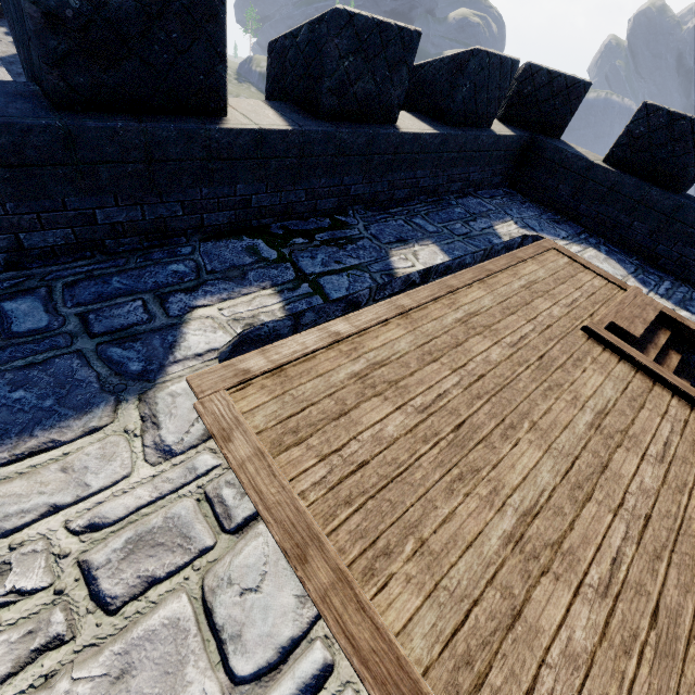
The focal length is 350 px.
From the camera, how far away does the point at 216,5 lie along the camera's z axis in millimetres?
2775

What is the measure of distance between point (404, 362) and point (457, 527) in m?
1.35

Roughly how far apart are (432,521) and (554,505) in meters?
0.95

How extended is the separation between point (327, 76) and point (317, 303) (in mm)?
2550

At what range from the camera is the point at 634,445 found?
2.99 m

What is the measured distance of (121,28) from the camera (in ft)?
8.27

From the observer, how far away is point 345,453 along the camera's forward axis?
2324 millimetres

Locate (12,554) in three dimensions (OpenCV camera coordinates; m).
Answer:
(-1.54, 0.95, 1.59)

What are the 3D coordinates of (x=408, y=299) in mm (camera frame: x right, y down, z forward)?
(650, -512, 3684)

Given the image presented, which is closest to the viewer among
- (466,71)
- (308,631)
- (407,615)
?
(308,631)

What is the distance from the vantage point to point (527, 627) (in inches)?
73.3

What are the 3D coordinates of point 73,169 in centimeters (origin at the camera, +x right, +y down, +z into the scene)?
(-211, -137, 267)

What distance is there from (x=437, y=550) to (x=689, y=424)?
311 cm

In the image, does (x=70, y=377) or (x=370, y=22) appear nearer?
(x=70, y=377)

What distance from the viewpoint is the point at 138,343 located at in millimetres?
2555

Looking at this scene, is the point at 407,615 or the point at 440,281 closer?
the point at 407,615

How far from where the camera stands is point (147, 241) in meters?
3.40

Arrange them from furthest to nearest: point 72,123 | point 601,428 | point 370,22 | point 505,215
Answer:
point 505,215, point 370,22, point 601,428, point 72,123

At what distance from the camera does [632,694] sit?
1.76 metres

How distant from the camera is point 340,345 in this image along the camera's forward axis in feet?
9.91

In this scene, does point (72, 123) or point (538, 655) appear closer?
point (538, 655)

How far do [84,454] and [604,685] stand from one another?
9.84 feet

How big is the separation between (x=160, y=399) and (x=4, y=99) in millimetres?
2483
